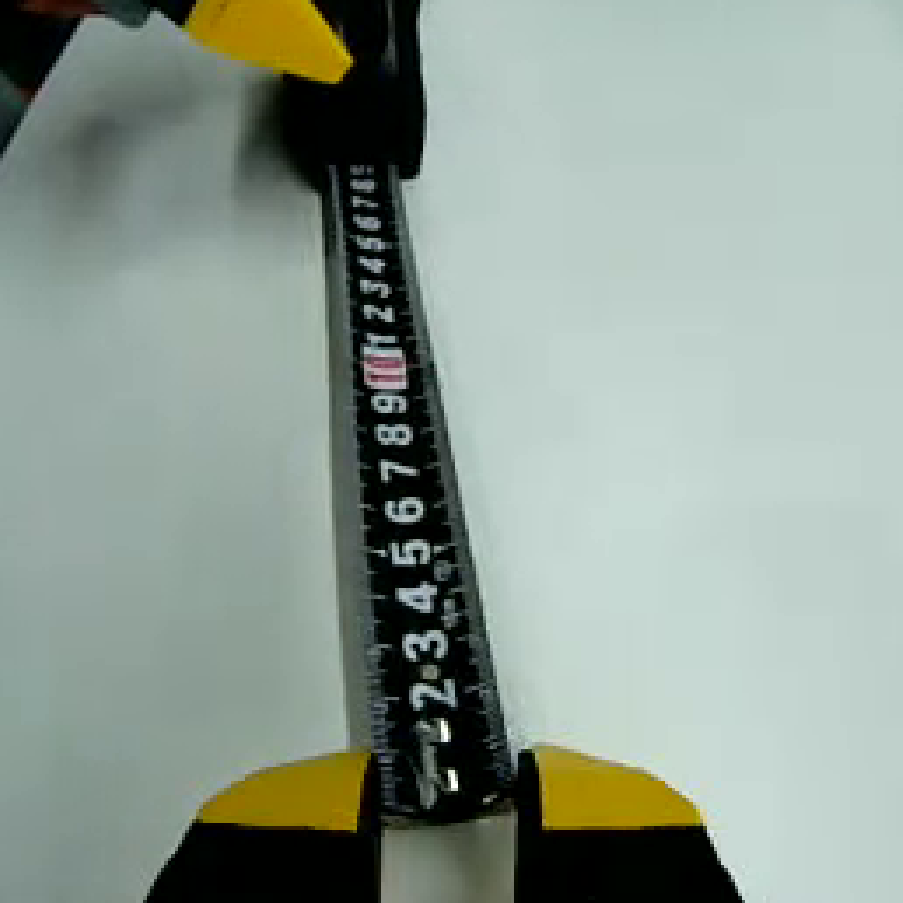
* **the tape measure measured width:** 1.0 inches
